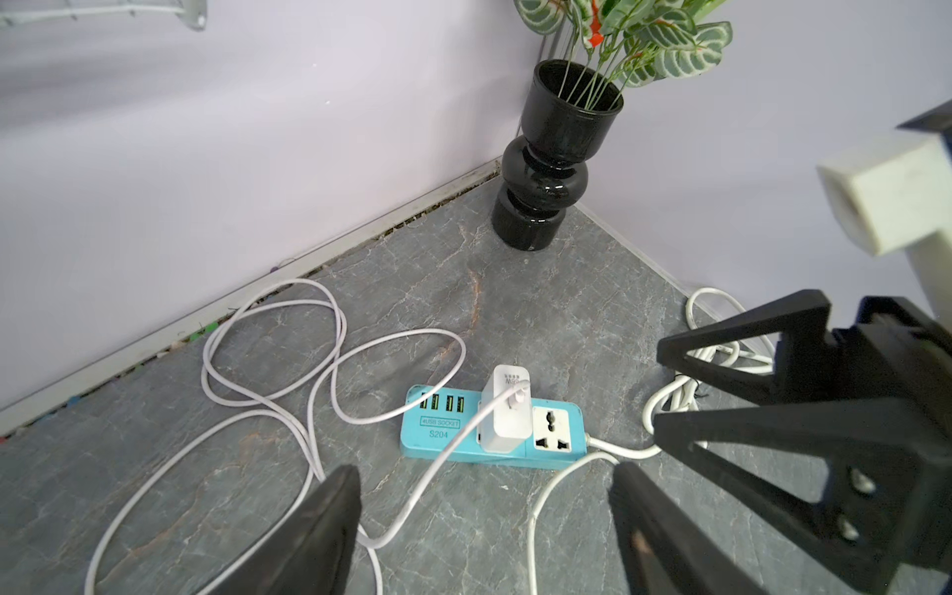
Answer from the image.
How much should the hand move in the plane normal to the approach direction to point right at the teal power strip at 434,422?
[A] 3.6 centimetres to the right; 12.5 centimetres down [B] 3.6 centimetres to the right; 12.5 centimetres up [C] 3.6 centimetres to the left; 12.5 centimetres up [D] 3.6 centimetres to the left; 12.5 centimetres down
[D]
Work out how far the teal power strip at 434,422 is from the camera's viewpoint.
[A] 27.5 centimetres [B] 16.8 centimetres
[A]
